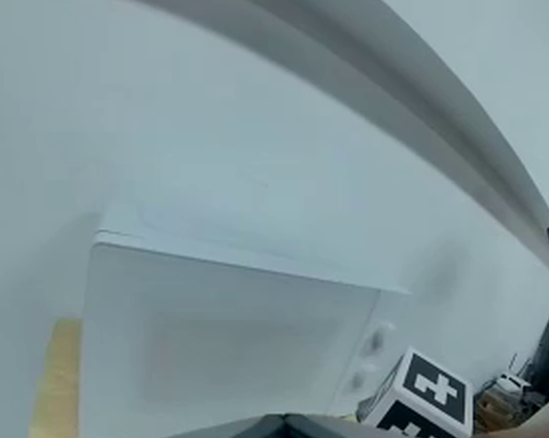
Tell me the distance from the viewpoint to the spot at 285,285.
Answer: I'd estimate 32.5 centimetres.
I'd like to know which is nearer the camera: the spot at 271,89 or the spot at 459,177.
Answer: Going with the spot at 271,89.
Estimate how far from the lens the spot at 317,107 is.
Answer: 68.3 centimetres or so.
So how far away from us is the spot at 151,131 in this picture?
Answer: About 53.0 centimetres.
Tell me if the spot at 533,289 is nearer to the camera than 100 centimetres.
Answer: No
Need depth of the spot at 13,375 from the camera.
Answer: I'd estimate 44.8 centimetres.
